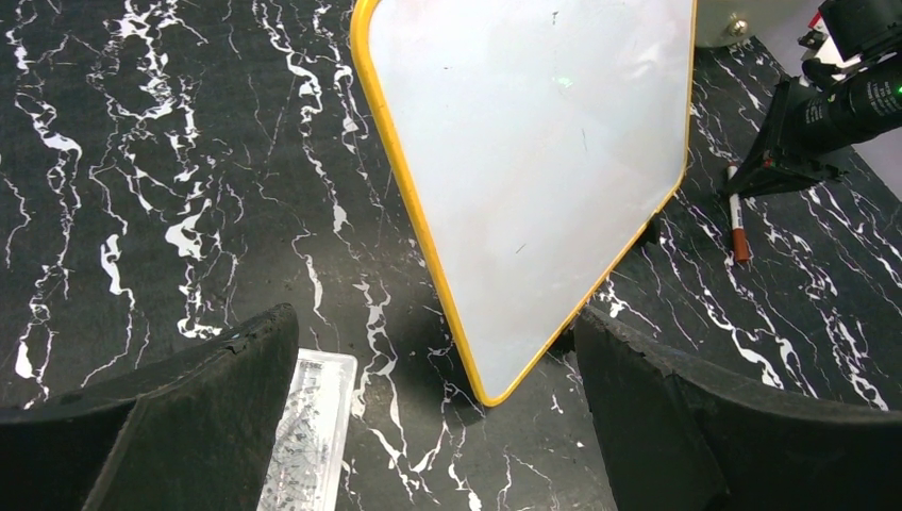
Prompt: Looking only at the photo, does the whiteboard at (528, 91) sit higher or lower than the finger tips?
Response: Higher.

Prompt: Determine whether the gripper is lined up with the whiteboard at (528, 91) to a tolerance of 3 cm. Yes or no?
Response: No.

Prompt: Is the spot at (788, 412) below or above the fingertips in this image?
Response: Below.

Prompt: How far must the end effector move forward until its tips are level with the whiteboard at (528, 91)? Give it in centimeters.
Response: Approx. 15.8 cm.

